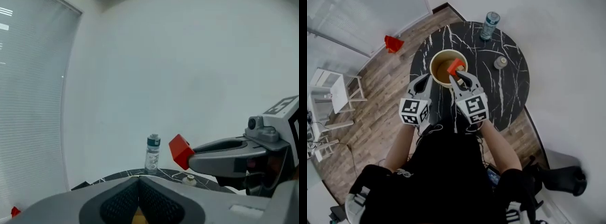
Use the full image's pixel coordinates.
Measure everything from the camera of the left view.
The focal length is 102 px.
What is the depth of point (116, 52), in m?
0.927
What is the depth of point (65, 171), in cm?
100.9
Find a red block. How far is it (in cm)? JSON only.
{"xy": [179, 150], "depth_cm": 14.3}
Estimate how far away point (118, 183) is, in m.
0.087
